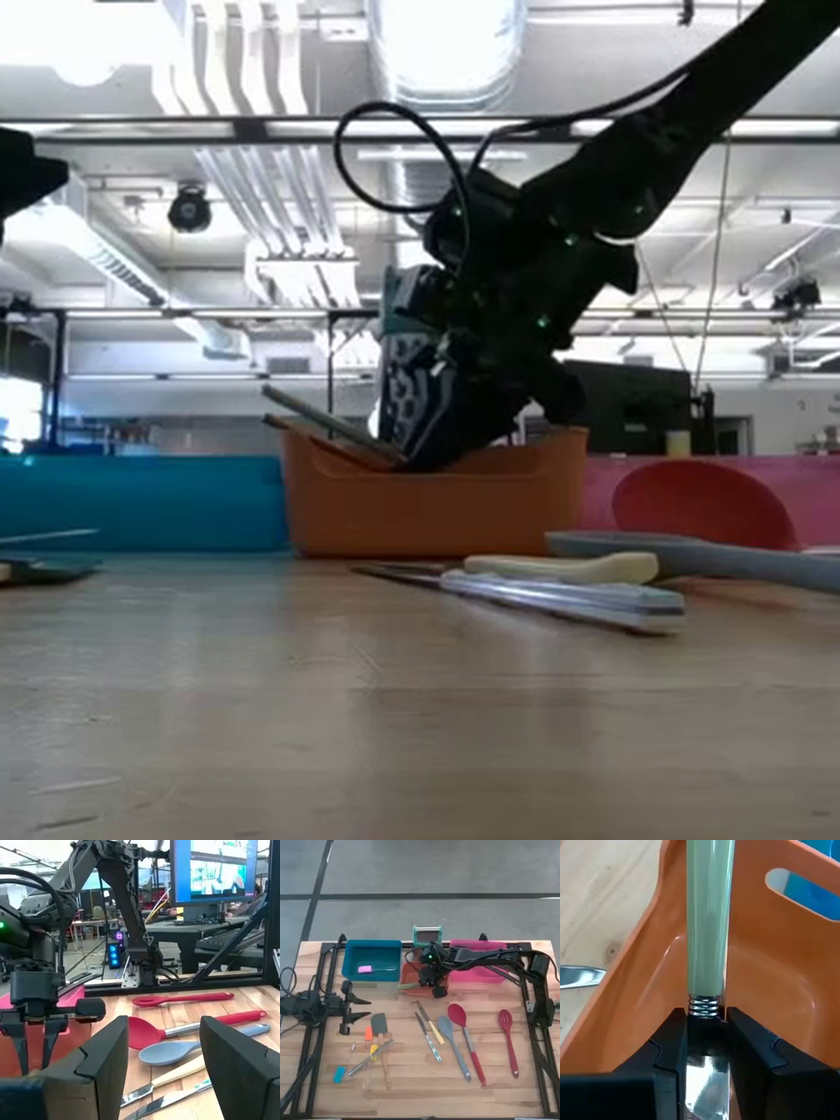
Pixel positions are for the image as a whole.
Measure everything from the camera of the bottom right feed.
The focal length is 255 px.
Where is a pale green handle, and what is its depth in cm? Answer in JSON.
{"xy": [710, 918], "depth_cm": 8.2}
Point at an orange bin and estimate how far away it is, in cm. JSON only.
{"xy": [812, 988], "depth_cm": 17.3}
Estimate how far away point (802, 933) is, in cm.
15.2
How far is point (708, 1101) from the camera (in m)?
0.094
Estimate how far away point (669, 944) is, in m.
0.168
